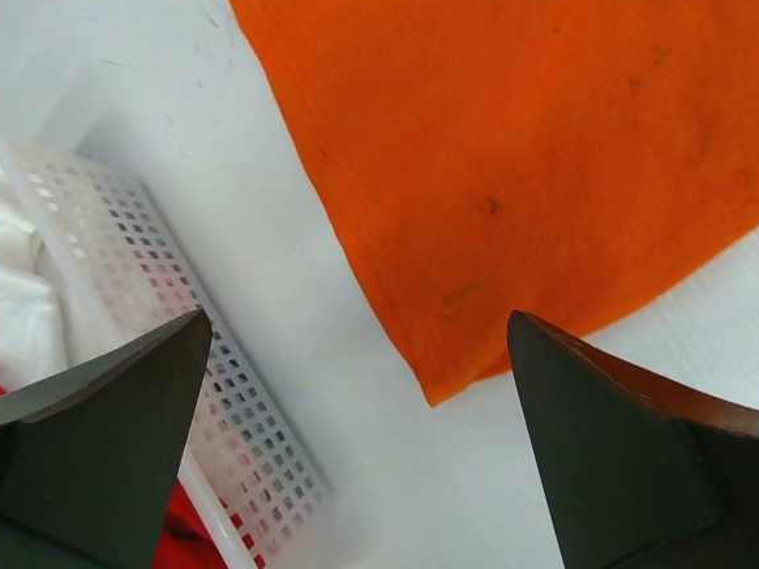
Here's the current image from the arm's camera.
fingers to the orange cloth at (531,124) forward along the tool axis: 11 cm
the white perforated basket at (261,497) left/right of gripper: Left
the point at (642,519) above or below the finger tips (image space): Below
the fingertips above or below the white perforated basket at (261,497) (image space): Above
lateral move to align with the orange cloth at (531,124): 8 cm right
